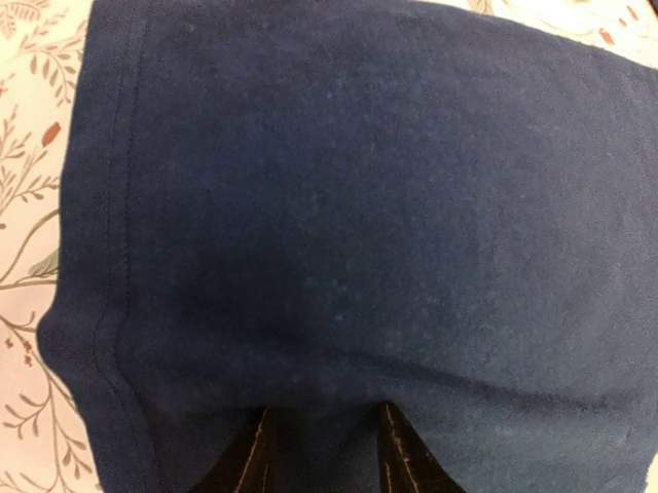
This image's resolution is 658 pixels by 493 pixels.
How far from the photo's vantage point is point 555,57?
0.412 ft

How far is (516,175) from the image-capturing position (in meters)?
0.114

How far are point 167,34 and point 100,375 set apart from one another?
0.120m

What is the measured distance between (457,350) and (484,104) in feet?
0.293

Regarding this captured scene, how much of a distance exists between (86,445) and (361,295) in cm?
10.7

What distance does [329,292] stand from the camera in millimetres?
100

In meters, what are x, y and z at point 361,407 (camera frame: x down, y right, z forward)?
(0.050, 0.011, 0.097)

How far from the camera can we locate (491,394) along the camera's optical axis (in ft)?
0.339

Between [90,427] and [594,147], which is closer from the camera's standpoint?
[90,427]

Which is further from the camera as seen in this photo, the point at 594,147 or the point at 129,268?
the point at 594,147

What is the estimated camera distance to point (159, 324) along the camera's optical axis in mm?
94

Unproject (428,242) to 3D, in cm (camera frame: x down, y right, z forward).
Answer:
(0.0, 3.2, 10.6)

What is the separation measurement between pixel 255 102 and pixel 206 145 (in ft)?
0.069

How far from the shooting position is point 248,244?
0.100m

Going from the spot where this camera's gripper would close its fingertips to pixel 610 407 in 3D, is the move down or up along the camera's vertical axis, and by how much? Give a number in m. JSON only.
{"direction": "down", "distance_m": 0.023}

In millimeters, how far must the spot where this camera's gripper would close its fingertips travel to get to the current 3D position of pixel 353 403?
9

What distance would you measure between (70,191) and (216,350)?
2.83 inches

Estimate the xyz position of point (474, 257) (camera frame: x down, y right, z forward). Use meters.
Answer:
(0.005, 0.048, 0.108)

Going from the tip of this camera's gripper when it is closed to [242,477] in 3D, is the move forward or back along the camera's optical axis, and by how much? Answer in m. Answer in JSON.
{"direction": "back", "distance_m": 0.035}

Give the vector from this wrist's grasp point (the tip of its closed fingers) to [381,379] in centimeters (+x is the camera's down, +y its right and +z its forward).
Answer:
(-1.0, 1.6, 0.5)

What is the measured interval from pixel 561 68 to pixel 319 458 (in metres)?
0.189

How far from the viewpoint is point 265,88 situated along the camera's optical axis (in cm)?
10.6

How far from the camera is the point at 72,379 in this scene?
8.8 centimetres

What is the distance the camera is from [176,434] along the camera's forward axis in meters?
0.091
